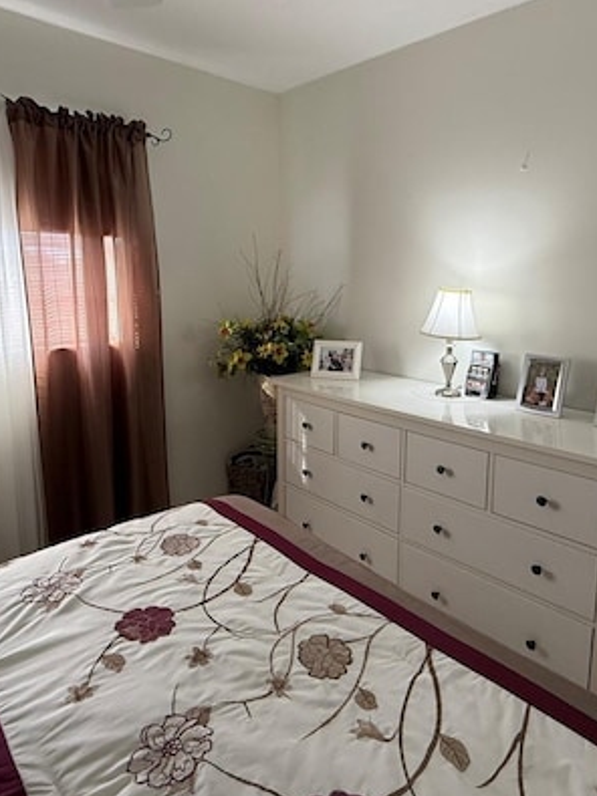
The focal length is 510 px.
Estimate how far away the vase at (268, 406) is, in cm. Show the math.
Edge pixels: (266, 377), (271, 442)
Actual size ~ 32.5 cm
Size in pixels = sqrt((271 - 266)**2 + (442 - 377)**2) = 65 px
Depth = focal length * actual size / size in pixels = 510 * 32.5 / 65 = 255.0 cm
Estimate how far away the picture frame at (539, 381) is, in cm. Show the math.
Edge pixels: (547, 356), (537, 413)
Actual size ~ 21.0 cm
Size in pixels = sqrt((547 - 537)**2 + (413 - 356)**2) = 58 px
Depth = focal length * actual size / size in pixels = 510 * 21.0 / 58 = 184.7 cm
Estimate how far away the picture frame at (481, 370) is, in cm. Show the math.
Edge pixels: (482, 348), (482, 399)
Actual size ~ 20.4 cm
Size in pixels = 399 - 348 = 51 px
Depth = focal length * actual size / size in pixels = 510 * 20.4 / 51 = 204.0 cm
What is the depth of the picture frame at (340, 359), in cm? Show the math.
Edge pixels: (311, 360), (362, 360)
Actual size ~ 24.3 cm
Size in pixels = 362 - 311 = 51 px
Depth = focal length * actual size / size in pixels = 510 * 24.3 / 51 = 243.0 cm
